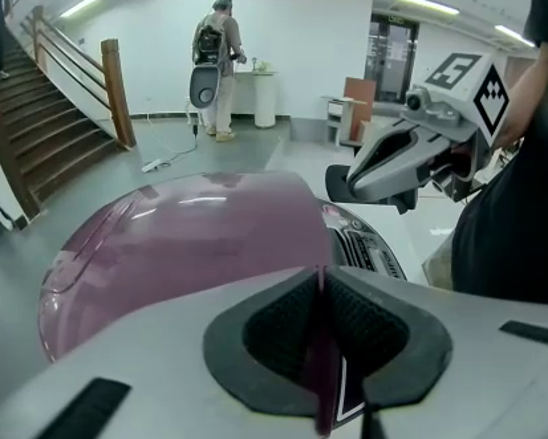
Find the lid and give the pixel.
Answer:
[179,246]

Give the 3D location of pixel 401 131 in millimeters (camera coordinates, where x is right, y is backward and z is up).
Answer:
(136, -171, 90)

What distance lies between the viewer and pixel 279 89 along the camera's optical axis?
2475 millimetres

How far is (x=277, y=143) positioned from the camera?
85.92 inches

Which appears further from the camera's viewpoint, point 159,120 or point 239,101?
point 159,120

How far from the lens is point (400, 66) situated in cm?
313.9

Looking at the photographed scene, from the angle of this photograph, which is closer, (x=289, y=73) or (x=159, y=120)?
(x=289, y=73)

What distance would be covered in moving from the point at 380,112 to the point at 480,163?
496.4 cm

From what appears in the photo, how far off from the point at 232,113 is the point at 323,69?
1530 mm

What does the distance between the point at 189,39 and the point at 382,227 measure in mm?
3523

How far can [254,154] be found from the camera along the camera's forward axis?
1.993 metres

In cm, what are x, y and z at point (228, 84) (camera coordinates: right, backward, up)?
(-56.6, -190.1, 145.6)

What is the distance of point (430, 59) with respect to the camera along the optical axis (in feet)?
8.658

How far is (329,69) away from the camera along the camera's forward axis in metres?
2.135

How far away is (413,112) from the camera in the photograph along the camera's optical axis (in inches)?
6.30

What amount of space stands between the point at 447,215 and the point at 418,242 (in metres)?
0.565

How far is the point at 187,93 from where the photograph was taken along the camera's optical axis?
2775 mm
